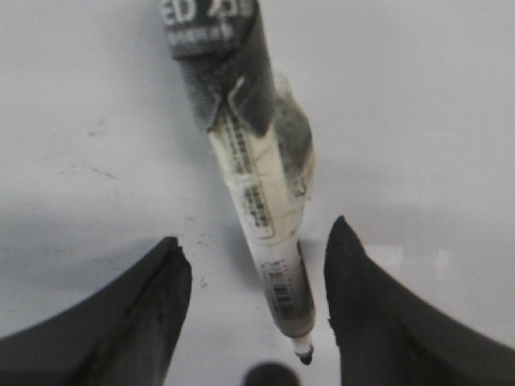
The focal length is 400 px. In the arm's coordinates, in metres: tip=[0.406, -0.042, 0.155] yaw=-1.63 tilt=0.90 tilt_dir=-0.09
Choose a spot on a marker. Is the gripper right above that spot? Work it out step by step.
Marker: pixel (247, 112)
Spot straight below the gripper: (256, 289)
Error right in the picture ≈ -0.007 m
Error up in the picture ≈ 0.025 m
Picture right, in the arm's axes = (cos(yaw), sin(yaw)) = (cos(-1.63), sin(-1.63)) = (-0.059, -0.998)
Picture up, in the arm's axes = (-sin(yaw), cos(yaw)) = (0.998, -0.059)
Move = error right × picture right + error up × picture up = -0.007 × (-0.059, -0.998) + 0.025 × (0.998, -0.059) = (0.025, 0.006) m
Goal = tip + move = (0.406, -0.042) + (0.025, 0.006) = (0.431, -0.036) m
Length of the move = √(0.025² + 0.006²) = 0.026 m
Lined up (within 0.02 m)? 0.026 ≥ 0.02, so no
